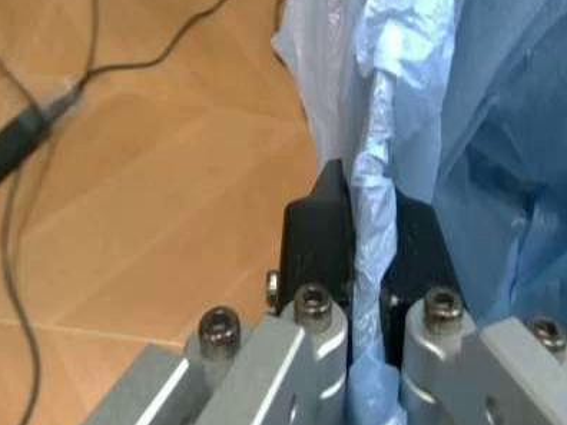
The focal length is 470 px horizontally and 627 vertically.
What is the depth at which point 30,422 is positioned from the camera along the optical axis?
0.723 m

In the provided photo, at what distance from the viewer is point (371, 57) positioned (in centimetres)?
10.4

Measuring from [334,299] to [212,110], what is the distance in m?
0.941

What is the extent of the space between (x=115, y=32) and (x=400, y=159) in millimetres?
1074

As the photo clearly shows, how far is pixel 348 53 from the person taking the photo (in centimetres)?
11.2

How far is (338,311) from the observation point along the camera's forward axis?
93mm

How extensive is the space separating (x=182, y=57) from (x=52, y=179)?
0.338 meters

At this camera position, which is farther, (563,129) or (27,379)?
(27,379)

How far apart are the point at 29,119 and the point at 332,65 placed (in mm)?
931

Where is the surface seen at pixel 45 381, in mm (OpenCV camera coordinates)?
(-366, 195, 749)

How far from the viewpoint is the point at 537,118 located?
0.182 metres

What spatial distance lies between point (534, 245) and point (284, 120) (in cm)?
83.8

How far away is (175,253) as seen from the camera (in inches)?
33.85

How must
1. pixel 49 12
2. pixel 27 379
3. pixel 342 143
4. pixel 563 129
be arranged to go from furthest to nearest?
pixel 49 12 → pixel 27 379 → pixel 563 129 → pixel 342 143

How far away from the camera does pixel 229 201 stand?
917 millimetres

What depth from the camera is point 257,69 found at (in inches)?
42.10

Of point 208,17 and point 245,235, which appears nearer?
point 245,235

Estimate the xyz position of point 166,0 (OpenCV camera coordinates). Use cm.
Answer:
(-27.8, -38.3, 112.5)

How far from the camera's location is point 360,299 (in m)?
0.097

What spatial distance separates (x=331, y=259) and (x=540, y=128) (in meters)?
0.132

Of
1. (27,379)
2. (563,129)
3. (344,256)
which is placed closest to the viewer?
(344,256)

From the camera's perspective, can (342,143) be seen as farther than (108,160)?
No

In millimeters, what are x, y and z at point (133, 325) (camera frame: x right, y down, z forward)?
(-247, 141, 800)
